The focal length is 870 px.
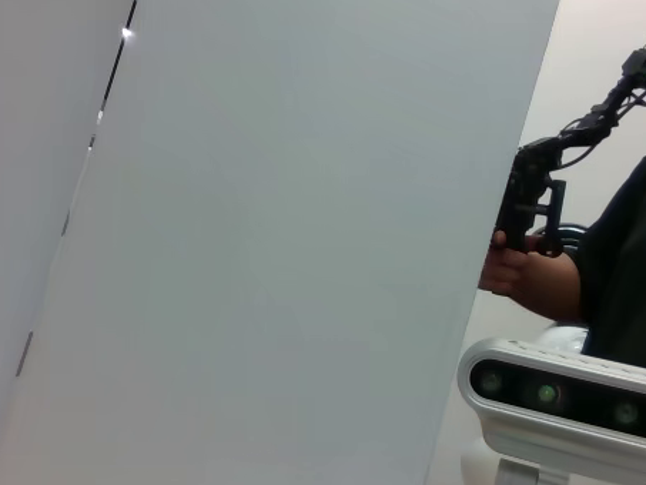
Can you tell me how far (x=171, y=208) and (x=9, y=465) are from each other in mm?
286

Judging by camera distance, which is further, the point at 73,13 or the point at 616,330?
the point at 616,330

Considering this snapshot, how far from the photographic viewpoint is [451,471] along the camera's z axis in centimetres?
248.9

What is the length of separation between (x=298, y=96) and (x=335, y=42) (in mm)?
64

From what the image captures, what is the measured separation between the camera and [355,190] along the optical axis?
0.837 meters

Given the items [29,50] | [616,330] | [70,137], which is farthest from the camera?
[616,330]

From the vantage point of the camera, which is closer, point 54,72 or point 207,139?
point 54,72

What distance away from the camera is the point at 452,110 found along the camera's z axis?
0.846m

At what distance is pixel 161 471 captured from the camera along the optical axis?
0.811 meters

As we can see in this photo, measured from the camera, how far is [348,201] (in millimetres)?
836

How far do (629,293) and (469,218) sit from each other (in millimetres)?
324

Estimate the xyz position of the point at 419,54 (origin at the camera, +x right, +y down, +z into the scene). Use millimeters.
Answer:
(93, -181, 848)

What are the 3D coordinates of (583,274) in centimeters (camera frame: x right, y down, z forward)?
(33.7, 4.2, 115.7)

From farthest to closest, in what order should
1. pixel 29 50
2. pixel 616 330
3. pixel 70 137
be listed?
pixel 616 330, pixel 70 137, pixel 29 50

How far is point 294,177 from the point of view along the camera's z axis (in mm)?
836

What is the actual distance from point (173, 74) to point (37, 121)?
16.9 centimetres

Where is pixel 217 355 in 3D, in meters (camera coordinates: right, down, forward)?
(-0.100, 0.108, 0.820)

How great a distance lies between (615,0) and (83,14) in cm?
222.5

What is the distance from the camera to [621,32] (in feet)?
8.597

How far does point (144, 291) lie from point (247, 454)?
182 mm

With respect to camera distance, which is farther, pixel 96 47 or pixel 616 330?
pixel 616 330

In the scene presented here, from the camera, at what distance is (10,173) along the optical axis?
68.7 cm

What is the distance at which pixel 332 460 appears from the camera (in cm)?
81.7
